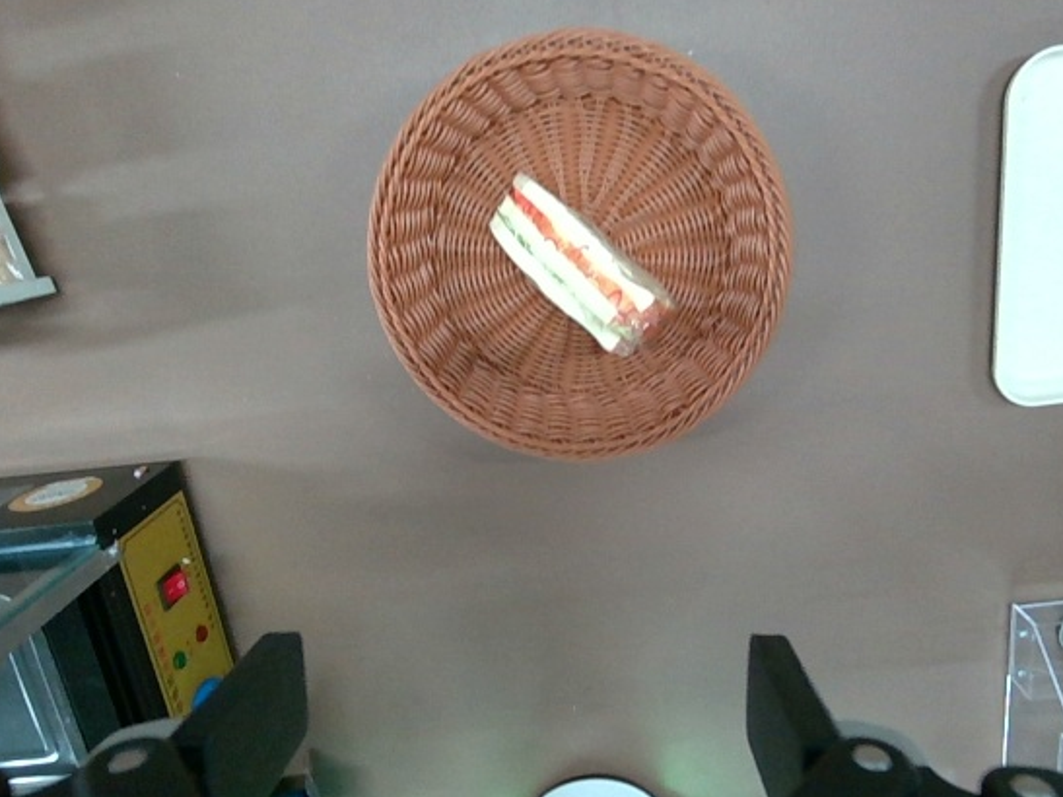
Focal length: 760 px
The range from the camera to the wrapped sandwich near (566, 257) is 486 mm.
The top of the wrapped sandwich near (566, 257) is 131 mm above the table.
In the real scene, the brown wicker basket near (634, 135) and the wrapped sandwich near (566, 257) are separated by 119 mm, point to point.
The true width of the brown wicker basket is 289 mm.
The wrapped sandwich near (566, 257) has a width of 52 mm.
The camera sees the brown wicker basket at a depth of 536 mm.
